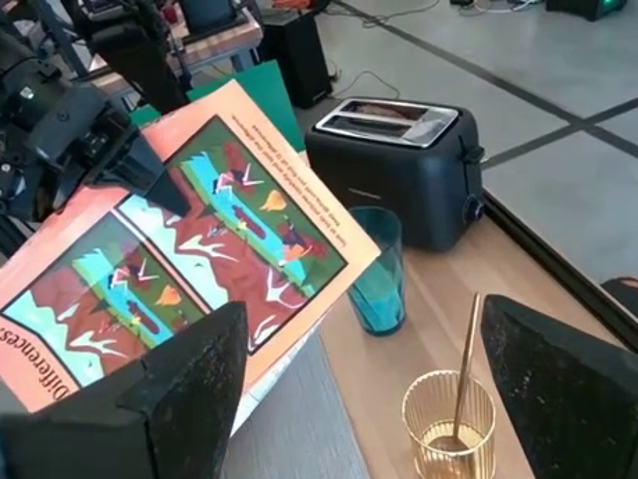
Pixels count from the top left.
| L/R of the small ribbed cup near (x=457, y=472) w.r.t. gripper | right |
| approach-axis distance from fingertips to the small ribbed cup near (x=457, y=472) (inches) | 9 |
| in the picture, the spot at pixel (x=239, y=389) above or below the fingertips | below |
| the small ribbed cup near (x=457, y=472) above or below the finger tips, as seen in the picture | below |
